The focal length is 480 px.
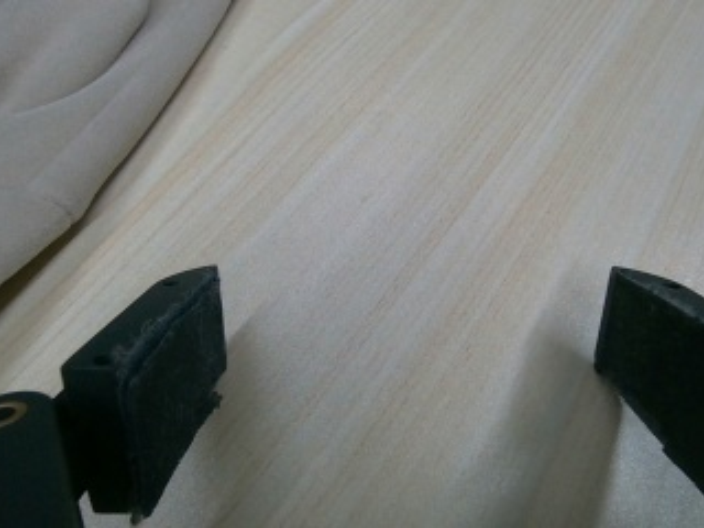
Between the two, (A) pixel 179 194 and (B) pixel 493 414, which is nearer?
(B) pixel 493 414

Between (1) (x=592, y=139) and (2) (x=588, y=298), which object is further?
(1) (x=592, y=139)

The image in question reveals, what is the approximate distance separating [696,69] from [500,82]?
0.208ft

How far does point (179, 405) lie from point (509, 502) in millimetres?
66

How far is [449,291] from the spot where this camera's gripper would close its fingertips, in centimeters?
1.0

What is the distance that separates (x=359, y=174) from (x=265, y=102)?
0.128 ft

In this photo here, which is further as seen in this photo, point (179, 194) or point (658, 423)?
point (179, 194)

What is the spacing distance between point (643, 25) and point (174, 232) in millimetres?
164

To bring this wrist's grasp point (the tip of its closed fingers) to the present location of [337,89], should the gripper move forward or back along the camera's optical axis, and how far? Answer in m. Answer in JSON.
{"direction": "forward", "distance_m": 0.031}

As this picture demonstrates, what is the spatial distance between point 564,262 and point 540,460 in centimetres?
4.7

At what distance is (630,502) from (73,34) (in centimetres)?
20.2

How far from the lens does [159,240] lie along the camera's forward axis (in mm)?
122

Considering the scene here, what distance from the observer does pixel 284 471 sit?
97 millimetres

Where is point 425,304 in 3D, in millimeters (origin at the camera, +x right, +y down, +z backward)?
(17, 10, -112)

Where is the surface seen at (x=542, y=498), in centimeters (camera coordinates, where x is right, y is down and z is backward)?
(3.8, 4.7, -9.3)

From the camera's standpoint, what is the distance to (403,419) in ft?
0.330

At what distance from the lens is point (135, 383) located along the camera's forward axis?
0.202 feet

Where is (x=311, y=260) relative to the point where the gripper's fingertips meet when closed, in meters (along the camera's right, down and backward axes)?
(-0.024, -0.008, -0.005)

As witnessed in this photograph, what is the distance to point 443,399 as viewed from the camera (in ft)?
0.335

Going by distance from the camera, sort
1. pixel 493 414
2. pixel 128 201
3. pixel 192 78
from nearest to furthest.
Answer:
pixel 493 414 → pixel 128 201 → pixel 192 78

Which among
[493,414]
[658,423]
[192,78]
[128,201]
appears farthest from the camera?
[192,78]

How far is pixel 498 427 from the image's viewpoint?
0.325 ft

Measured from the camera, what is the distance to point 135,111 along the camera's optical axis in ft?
0.460

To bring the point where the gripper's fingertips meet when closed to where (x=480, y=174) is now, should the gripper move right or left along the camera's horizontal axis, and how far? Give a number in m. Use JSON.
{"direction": "right", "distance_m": 0.021}

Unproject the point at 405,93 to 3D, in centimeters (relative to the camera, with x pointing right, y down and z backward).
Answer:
(1.6, -5.1, -14.3)

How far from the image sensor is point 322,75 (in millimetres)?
147

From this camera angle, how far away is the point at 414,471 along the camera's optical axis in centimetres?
9.6
